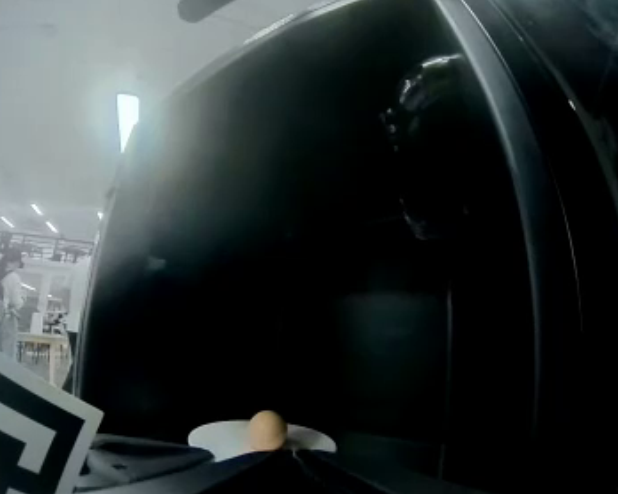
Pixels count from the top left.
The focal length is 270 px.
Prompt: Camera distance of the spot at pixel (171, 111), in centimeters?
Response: 25.7 centimeters

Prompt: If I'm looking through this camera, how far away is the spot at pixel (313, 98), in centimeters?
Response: 23.3 centimeters

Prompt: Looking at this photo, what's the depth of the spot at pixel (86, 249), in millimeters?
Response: 3456 millimeters

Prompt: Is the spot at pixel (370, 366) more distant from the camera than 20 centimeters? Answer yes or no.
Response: Yes

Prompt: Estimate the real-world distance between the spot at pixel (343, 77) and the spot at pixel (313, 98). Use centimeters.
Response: 3.4 centimeters

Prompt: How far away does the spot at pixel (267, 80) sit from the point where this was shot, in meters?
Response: 0.223 meters

